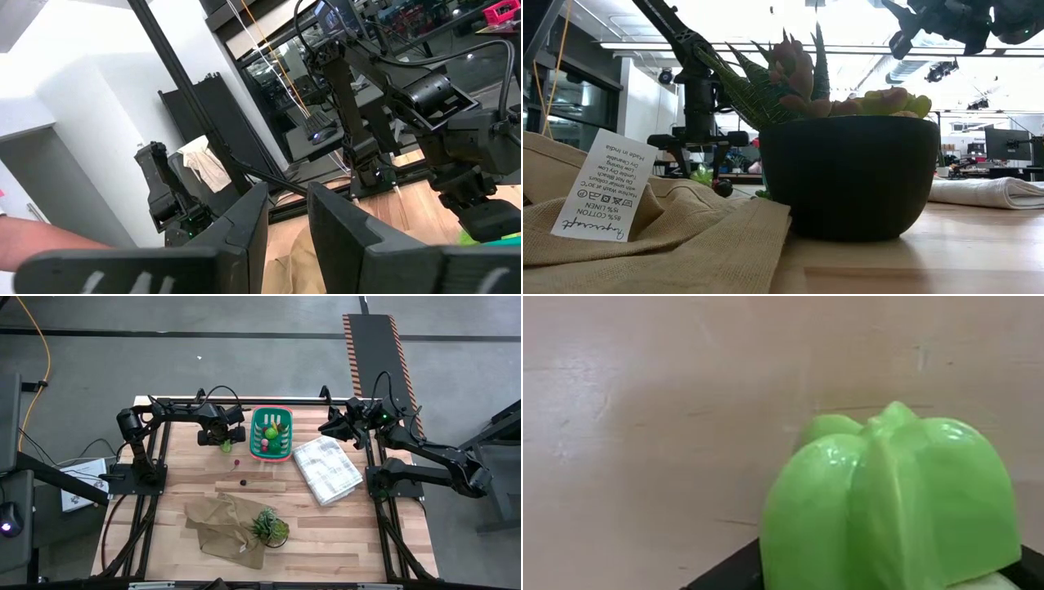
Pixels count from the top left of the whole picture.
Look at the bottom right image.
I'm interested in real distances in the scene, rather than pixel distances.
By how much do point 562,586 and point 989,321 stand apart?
12.5 cm

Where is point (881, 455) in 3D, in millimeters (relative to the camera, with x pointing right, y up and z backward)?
(18, -2, -78)

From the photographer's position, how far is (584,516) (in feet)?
0.38

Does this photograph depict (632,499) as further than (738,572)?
Yes

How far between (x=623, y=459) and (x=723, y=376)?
3.2 cm

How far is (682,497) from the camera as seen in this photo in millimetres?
114

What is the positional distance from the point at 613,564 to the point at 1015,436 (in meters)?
0.11

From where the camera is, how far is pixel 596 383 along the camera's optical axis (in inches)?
4.30

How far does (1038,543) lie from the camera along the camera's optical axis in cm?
11.1

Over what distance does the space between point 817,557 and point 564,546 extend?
72 mm

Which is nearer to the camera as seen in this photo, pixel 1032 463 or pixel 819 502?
pixel 819 502

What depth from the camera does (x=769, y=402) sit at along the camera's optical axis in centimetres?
10.7

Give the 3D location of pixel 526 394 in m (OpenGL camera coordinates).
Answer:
(-0.057, 0.011, -0.111)

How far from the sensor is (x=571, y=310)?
0.11m

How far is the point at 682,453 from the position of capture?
11.2 cm

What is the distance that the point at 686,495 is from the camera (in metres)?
0.11

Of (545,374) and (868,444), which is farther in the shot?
(545,374)
